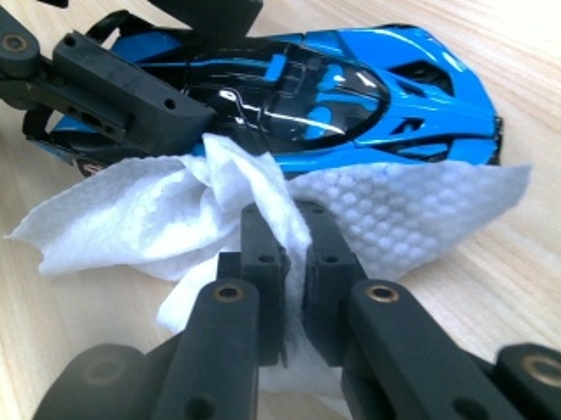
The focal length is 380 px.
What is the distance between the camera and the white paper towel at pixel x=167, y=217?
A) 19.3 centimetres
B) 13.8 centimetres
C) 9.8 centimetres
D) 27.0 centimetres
C
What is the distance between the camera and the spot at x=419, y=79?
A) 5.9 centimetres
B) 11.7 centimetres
B
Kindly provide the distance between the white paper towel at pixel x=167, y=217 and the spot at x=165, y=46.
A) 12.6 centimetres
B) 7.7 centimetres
B
